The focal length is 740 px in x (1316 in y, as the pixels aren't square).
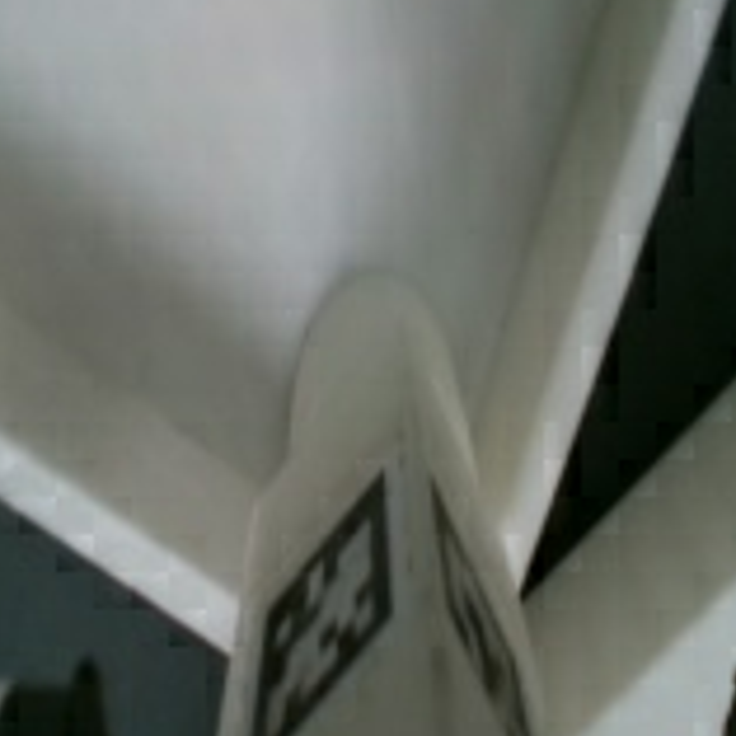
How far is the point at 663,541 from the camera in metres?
0.144

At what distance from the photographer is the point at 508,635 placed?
99 millimetres

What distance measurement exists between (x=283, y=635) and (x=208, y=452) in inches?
2.56

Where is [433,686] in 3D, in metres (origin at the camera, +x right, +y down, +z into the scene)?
(0.006, 0.016, 0.068)

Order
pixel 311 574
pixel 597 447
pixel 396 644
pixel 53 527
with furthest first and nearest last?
1. pixel 597 447
2. pixel 53 527
3. pixel 311 574
4. pixel 396 644

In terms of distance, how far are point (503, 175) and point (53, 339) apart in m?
0.090

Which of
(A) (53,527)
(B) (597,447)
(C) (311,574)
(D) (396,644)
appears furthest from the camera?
(B) (597,447)

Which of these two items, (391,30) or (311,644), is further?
(391,30)

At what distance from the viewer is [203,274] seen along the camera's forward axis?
0.144 m

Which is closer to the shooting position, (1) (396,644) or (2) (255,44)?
(1) (396,644)

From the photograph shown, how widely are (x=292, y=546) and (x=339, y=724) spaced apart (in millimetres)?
31

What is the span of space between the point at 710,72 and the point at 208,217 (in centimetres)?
9.7

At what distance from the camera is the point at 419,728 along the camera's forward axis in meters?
0.065

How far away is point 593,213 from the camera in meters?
0.123

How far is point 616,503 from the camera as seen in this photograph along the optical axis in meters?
0.158

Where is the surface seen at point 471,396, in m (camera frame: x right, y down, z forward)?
(0.021, 0.003, 0.148)

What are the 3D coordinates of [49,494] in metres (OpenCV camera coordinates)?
(-0.053, 0.012, 0.125)

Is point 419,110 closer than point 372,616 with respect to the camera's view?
No

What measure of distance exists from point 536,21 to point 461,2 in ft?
0.046

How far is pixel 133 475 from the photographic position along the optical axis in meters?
0.135

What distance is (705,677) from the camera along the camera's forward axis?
0.132 metres

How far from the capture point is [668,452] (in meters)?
0.156

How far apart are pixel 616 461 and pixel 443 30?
2.49 inches
